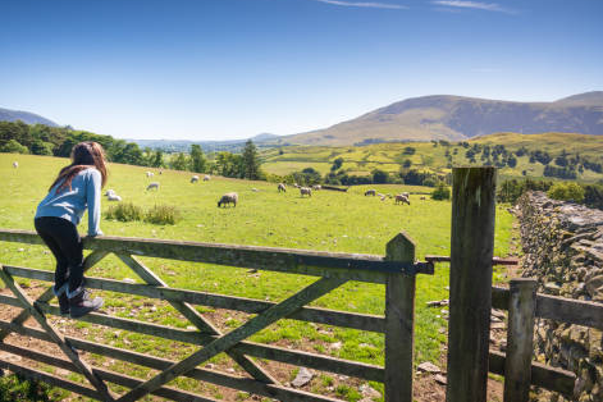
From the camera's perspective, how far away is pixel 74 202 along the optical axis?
180 inches

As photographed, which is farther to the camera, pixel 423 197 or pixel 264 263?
pixel 423 197

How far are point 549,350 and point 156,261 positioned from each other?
11.8 meters

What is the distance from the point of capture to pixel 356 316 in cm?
353

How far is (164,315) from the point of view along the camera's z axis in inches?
333

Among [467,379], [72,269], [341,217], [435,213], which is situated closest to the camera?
[467,379]

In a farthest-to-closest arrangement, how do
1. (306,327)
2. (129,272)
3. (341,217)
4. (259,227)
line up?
(341,217)
(259,227)
(129,272)
(306,327)

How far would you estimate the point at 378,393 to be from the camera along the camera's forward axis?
6.03 metres

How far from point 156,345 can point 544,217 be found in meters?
15.4

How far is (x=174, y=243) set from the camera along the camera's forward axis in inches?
160

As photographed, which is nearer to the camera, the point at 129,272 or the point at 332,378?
the point at 332,378

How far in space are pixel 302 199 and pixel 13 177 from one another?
1282 inches

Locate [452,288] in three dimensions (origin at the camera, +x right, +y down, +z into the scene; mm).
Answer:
(1309, 775, 3174)

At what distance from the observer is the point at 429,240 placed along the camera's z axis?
20.3 meters

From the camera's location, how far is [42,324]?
500 centimetres

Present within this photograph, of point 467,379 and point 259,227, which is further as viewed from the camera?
point 259,227

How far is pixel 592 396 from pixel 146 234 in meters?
17.3

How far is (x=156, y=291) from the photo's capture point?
4.30m

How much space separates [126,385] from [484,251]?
15.9ft

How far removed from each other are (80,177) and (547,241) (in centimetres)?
1274

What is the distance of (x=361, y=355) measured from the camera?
7207mm

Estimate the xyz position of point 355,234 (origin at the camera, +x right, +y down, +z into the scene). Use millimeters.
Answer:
(2914, 1930, 19901)

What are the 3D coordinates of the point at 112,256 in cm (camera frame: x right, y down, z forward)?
(-751, 223, 1360)
